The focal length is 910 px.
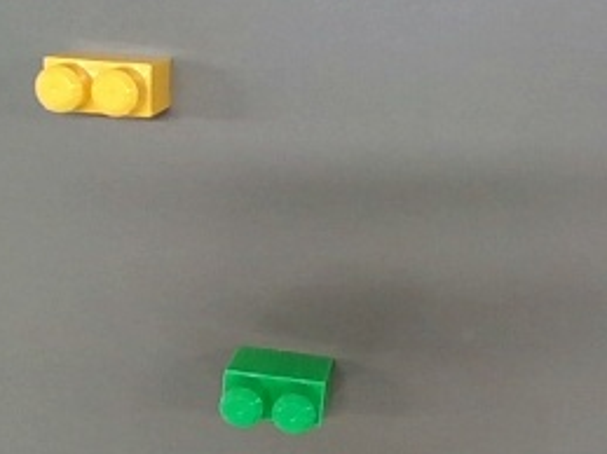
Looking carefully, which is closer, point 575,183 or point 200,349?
point 575,183

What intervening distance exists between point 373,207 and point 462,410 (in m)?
0.148

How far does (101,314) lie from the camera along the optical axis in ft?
1.994

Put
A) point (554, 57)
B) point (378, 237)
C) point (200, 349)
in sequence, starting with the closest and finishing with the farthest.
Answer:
1. point (554, 57)
2. point (378, 237)
3. point (200, 349)

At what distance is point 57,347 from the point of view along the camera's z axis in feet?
2.029

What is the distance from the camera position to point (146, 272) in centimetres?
59.6

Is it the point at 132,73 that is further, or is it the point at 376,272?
the point at 376,272

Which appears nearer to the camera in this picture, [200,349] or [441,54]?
[441,54]

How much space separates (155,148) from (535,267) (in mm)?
246

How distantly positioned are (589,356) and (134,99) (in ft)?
1.053

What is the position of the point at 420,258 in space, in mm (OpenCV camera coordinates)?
(74, 20, 567)

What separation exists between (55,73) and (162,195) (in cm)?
10.0

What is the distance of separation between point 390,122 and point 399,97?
17mm

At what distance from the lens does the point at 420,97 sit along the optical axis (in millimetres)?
539

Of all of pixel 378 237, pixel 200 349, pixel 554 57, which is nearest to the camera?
pixel 554 57

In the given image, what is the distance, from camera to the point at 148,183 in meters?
0.579

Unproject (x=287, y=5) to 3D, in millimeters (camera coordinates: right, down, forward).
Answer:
(-9, -131, 536)

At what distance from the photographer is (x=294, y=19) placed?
1.762 ft

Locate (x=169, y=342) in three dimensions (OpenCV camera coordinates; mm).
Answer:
(-84, 74, 607)

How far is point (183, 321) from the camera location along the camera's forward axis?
602mm

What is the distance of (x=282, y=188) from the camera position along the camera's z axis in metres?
0.567

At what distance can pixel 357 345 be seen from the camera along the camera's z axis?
0.589m

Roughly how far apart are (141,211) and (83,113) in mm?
70
